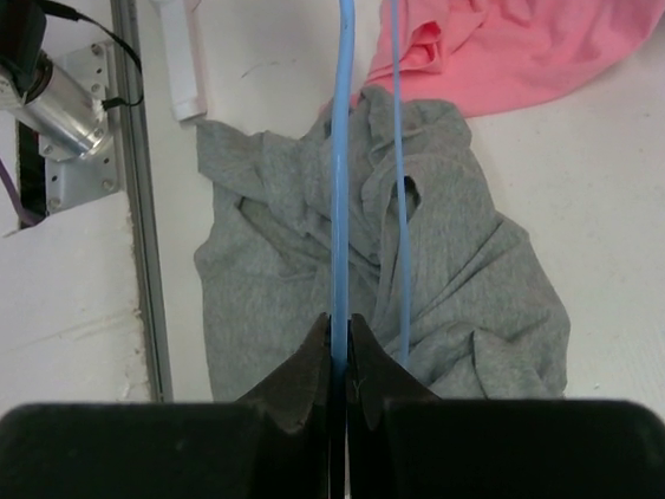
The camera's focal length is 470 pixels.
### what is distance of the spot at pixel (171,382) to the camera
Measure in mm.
approx. 400 millimetres

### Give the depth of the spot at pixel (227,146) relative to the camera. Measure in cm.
approx. 44.3 centimetres

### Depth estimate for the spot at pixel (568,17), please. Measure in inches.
approx. 15.7 inches

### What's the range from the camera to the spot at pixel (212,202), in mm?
approx. 447 millimetres

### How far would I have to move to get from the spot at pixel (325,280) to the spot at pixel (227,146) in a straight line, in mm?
approx. 166 millimetres

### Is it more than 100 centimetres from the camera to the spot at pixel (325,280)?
nope

